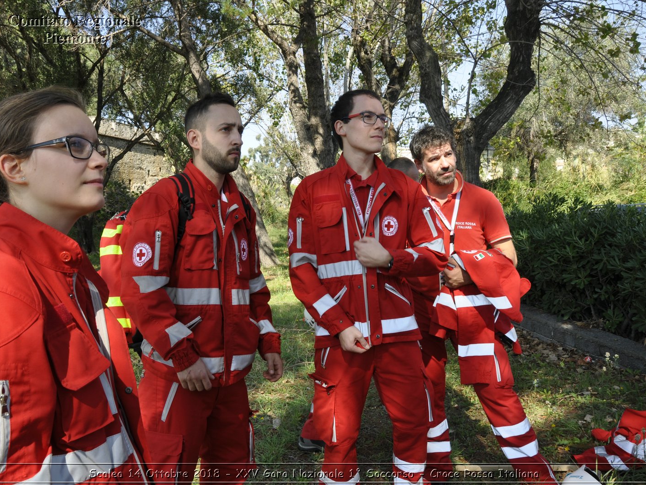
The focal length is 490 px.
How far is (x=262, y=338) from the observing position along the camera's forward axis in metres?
2.83

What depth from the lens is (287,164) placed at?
3346 cm

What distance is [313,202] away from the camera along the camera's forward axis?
2992mm

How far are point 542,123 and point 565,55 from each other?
461 inches

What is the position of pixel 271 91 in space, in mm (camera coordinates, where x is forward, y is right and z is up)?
(21432, -2268, 6696)

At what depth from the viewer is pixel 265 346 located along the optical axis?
2817 mm

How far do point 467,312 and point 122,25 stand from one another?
1253 cm

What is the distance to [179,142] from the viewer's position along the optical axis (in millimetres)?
17287

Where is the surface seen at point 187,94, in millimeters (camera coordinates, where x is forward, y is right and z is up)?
(16934, -4771, 5195)

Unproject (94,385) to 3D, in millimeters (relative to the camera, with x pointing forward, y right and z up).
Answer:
(1419, -674, -421)

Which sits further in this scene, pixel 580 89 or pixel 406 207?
pixel 580 89

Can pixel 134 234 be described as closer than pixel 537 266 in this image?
Yes

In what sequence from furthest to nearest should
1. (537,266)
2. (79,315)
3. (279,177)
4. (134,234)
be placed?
(279,177) → (537,266) → (134,234) → (79,315)

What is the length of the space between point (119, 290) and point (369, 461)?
2.31 meters

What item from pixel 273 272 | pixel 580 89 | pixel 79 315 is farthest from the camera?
pixel 273 272

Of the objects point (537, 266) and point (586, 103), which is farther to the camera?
point (586, 103)

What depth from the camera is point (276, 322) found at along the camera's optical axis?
7293 millimetres

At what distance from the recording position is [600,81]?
8039 millimetres

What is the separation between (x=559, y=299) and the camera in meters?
5.97

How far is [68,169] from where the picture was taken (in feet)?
4.93

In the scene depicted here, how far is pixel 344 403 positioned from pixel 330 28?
16.2 metres

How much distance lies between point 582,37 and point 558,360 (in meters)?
4.34

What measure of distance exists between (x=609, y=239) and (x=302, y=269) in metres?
4.14
